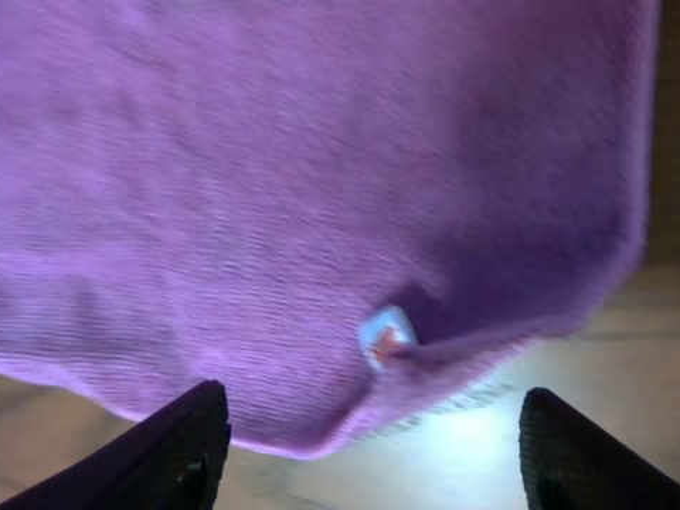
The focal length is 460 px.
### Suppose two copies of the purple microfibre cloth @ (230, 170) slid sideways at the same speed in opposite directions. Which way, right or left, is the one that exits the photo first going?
Left.

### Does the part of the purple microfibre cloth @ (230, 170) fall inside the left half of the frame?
Yes.

